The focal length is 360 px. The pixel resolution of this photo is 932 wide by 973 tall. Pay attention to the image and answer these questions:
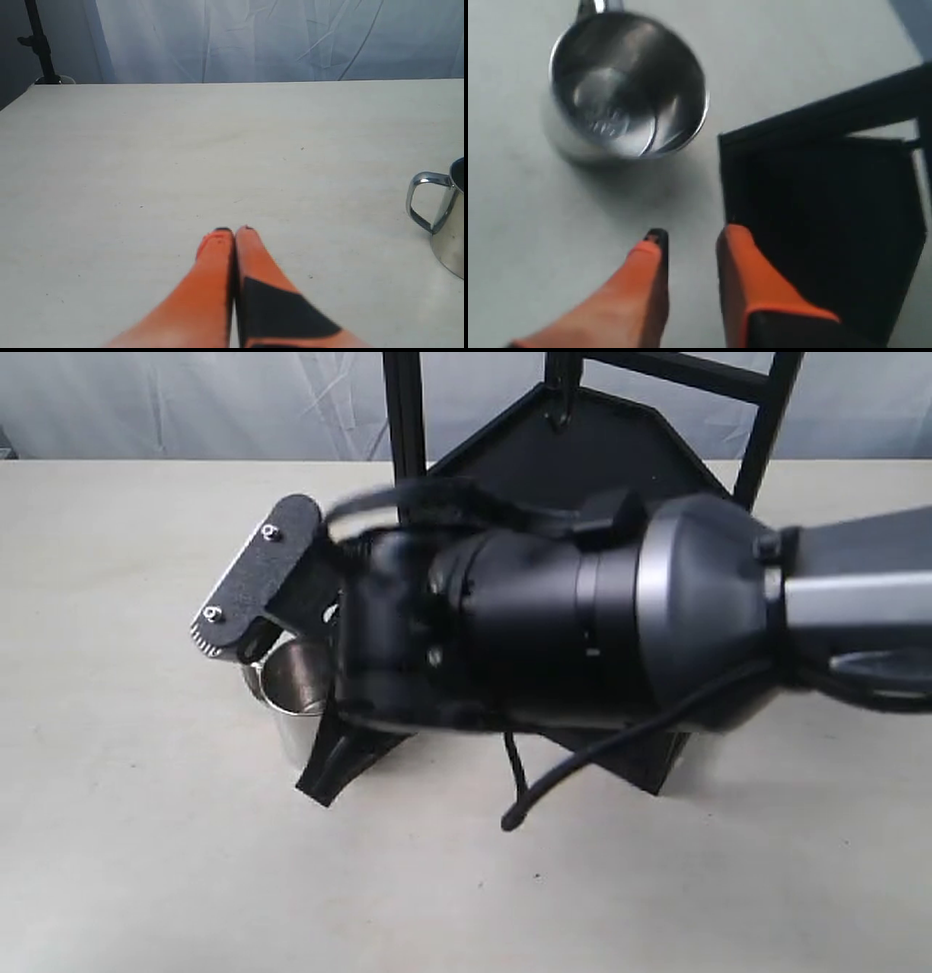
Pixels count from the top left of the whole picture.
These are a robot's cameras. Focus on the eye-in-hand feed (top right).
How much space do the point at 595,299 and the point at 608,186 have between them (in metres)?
0.170

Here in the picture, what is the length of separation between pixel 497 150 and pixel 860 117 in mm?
198

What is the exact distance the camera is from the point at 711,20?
306 mm

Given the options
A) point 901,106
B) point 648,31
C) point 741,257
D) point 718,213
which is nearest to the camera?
point 741,257

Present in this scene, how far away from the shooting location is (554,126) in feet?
0.696

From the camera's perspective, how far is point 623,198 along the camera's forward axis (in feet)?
0.799

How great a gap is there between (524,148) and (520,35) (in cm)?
7.4

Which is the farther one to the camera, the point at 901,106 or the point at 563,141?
the point at 563,141

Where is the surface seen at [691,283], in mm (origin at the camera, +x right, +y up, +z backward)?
(-6, -89, -257)

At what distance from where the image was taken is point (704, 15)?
30.3cm

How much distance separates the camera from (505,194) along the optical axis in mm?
212

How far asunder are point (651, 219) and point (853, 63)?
0.276 metres

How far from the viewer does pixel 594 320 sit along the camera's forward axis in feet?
0.216

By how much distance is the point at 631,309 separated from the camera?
0.071m

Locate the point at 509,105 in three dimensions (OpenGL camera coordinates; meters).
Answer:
(-0.115, 0.034, -0.220)

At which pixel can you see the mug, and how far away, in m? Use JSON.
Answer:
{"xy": [628, 83], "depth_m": 0.236}

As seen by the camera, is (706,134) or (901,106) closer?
(901,106)

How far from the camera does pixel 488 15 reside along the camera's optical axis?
22.3 cm
